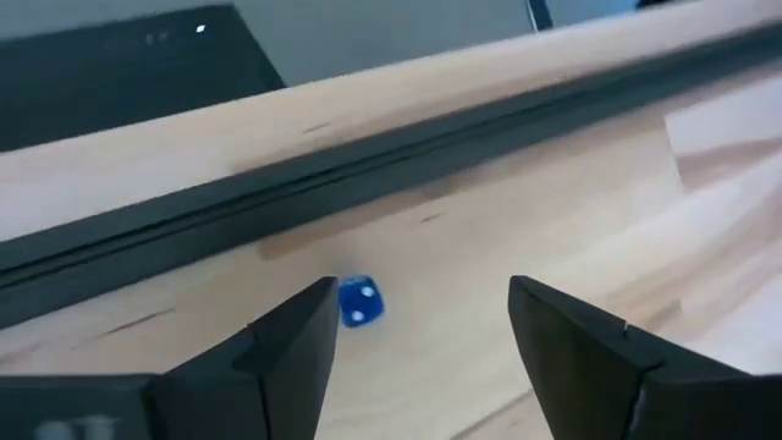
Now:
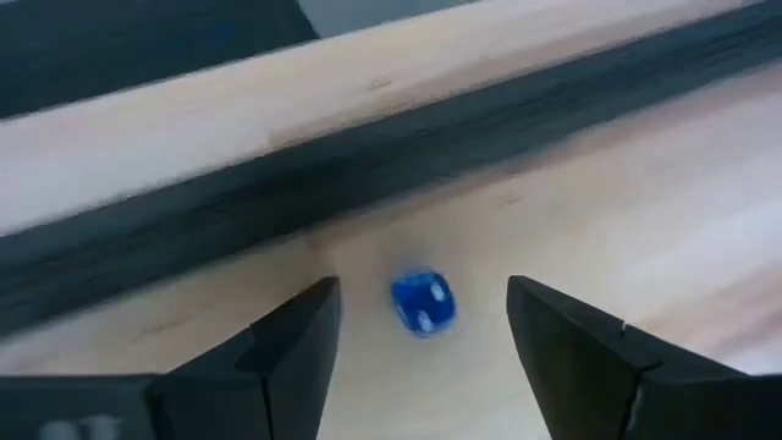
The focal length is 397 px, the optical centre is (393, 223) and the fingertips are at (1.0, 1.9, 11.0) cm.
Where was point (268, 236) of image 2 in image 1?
[224, 246]
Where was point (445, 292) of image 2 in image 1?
[374, 291]
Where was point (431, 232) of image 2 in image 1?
[365, 243]
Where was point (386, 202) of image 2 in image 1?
[326, 218]
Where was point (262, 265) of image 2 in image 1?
[219, 270]
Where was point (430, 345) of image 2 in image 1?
[362, 336]
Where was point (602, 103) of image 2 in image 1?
[504, 139]
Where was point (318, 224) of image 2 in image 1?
[267, 236]
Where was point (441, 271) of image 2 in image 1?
[370, 275]
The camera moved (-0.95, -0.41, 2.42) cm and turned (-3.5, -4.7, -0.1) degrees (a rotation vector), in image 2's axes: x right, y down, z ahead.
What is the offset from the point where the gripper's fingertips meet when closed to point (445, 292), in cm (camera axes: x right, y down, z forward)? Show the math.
Match in image 1: (374, 291)
Lens distortion: small
Corrected for the turn = (374, 291) rotated by (3.5, 4.7, 0.1) degrees = (407, 266)
Parallax in x = 407 - 445 = -38 px
Pixels from centre = 407 - 393 = 14 px
Depth = (focal length * move right - pixels from centre * move ahead) / parallax = (397 * (-0.95) - 14 * 2.42) / (-38) = (-377.15 - 33.88) / (-38) = -411.03 / (-38) = 10.8 cm
Right of the camera = (x - centre x) * depth / focal length = (445 - 393) * 10.8 / 397 = 1.4 cm
Down from the camera = (y - centre y) * depth / focal length = (292 - 223) * 10.8 / 397 = 1.9 cm
Offset = (right, down, depth) - fingertips = (1.4, 1.9, 10.8) - (1.0, 1.9, 11.0) = (0.4, 0.0, -0.2) cm
Would closing now pinch that exact spot? yes
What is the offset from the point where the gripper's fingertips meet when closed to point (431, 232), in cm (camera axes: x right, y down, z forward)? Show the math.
Match in image 1: (365, 243)
Lens distortion: small
Corrected for the turn = (365, 243) rotated by (3.5, 4.7, 0.1) degrees = (398, 219)
Parallax in x = 398 - 431 = -33 px
Pixels from centre = 398 - 393 = 5 px
Depth = (focal length * move right - pixels from centre * move ahead) / parallax = (397 * (-0.95) - 5 * 2.42) / (-33) = (-377.15 - 12.1) / (-33) = -389.25 / (-33) = 11.8 cm
Right of the camera = (x - centre x) * depth / focal length = (431 - 393) * 11.8 / 397 = 1.1 cm
Down from the camera = (y - centre y) * depth / focal length = (232 - 223) * 11.8 / 397 = 0.3 cm
Offset = (right, down, depth) - fingertips = (1.1, 0.3, 11.8) - (1.0, 1.9, 11.0) = (0.1, -1.6, 0.8) cm
Would closing now pinch that exact spot? maybe
